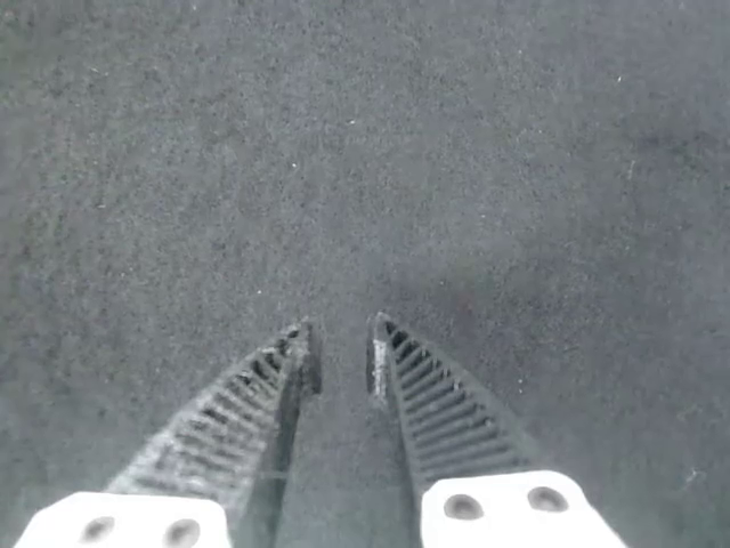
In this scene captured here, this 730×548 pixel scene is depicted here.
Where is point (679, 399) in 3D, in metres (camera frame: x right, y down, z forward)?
(0.107, 0.044, 0.173)

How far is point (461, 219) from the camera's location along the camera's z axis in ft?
0.568

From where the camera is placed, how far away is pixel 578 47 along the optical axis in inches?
7.18

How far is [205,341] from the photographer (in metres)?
0.162

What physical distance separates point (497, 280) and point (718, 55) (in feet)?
0.377

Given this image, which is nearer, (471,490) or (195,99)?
(471,490)

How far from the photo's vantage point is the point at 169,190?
166 millimetres

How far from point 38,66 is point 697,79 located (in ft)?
0.735

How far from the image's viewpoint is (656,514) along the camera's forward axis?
0.169 m

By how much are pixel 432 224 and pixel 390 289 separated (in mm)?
26

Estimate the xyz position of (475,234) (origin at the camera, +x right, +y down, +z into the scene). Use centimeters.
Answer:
(3.9, -1.1, 17.3)

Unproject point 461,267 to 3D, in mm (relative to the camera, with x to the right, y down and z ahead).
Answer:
(34, 0, 172)

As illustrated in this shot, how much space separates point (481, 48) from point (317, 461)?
0.485 ft

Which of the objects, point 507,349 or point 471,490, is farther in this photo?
point 507,349

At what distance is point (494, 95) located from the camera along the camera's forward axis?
0.178 metres

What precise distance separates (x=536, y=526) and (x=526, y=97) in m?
0.146

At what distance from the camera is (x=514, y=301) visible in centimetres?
17.2

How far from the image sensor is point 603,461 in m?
0.169

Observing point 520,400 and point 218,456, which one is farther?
point 520,400

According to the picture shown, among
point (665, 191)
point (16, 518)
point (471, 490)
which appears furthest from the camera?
point (665, 191)

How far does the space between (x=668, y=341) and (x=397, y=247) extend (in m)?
0.097

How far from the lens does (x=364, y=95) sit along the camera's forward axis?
0.573 feet

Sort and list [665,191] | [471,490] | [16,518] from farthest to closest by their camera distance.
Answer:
[665,191], [16,518], [471,490]
